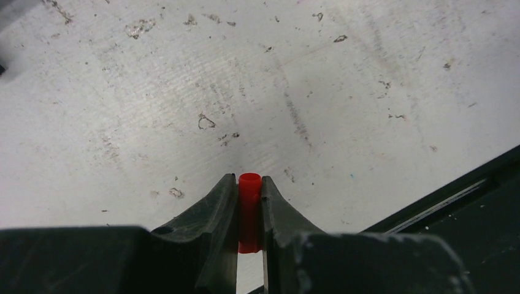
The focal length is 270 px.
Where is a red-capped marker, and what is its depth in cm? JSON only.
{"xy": [249, 180], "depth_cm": 12.2}
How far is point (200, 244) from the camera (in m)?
0.057
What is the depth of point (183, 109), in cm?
19.7
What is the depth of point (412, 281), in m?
0.030
